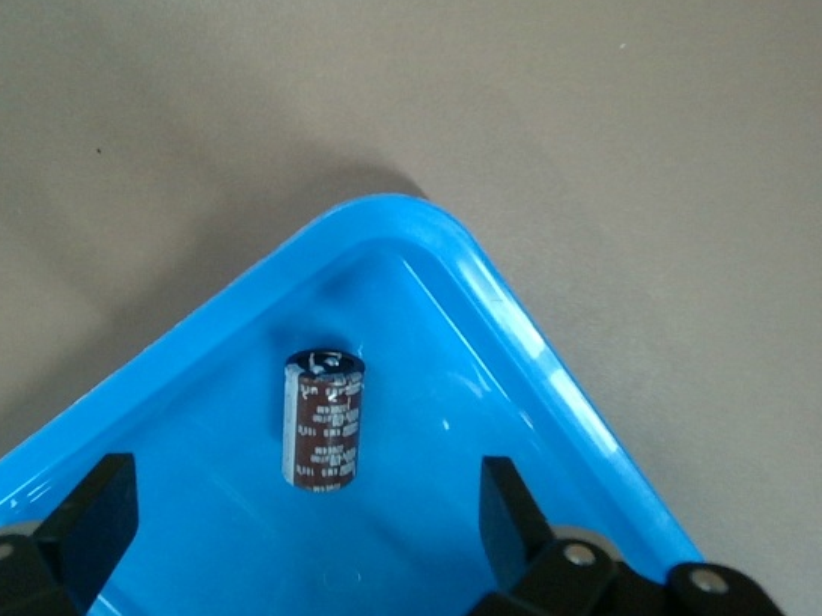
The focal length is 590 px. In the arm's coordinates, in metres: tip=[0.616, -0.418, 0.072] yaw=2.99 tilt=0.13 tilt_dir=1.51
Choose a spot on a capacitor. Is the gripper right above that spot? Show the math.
Capacitor: pixel (322, 420)
Going straight down, the gripper lands at: (314, 415)
Offset right in the picture ≈ 0.003 m
Offset up in the picture ≈ -0.002 m
Picture right, in the arm's axes = (cos(yaw), sin(yaw)) = (cos(2.99), sin(2.99)) = (-0.989, 0.151)
Picture up, in the arm's axes = (-sin(yaw), cos(yaw)) = (-0.151, -0.989)
Move = offset right × picture right + offset up × picture up = 0.003 × (-0.989, 0.151) + (-0.002) × (-0.151, -0.989) = (-0.003, 0.002) m
New position = tip + move = (0.616, -0.418) + (-0.003, 0.002) = (0.613, -0.416) m
Distance to move = √((-0.003)² + 0.002²) = 0.004 m
Lined up (within 0.02 m)? 0.004 < 0.02, so yes
